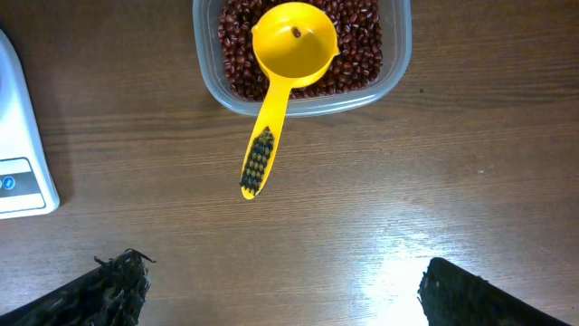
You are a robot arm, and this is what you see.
- Looking down the gripper's axis, how far ahead of the tips is the yellow scoop?
- Around 19.8 centimetres.
- From the wrist camera view, is the scale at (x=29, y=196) on the gripper's left side? (Y/N)
- Y.
- Is my end effector aligned on the yellow scoop inside 3 centimetres? (Y/N)
- N.
